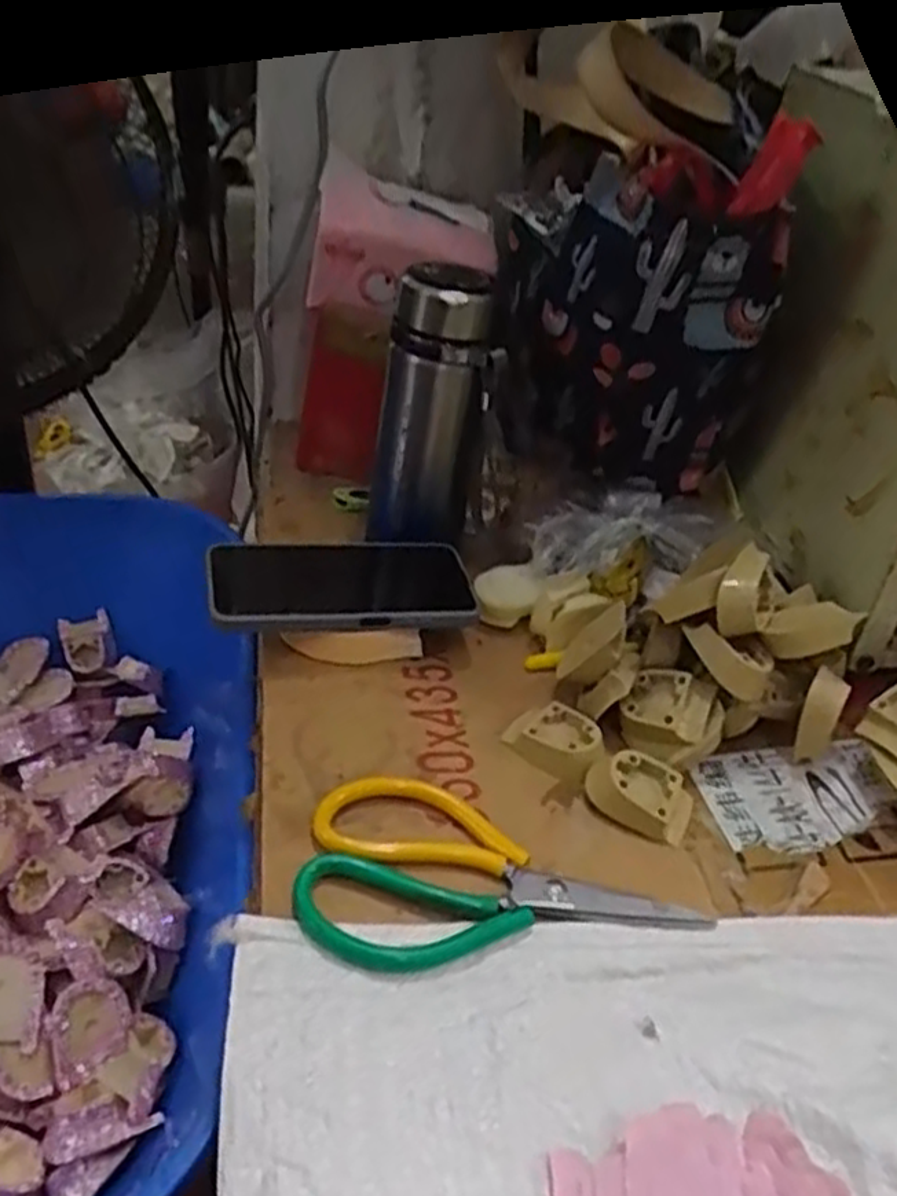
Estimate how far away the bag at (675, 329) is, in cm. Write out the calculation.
Edges: (663, 149), (663, 496)
Physical size ≈ 22.2 cm
Size in the image = 496 − 149 = 347 px
Focal length ≈ 930 px
Depth = focal length × physical size ÷ size in the image = 930 × 22.2 ÷ 347 = 59.5 cm
